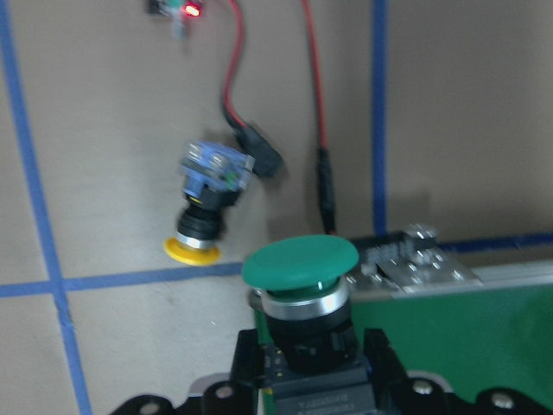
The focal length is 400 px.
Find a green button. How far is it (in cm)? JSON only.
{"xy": [302, 261], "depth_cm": 12.3}
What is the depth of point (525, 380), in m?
0.249
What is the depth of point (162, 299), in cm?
30.0
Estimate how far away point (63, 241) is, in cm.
28.7
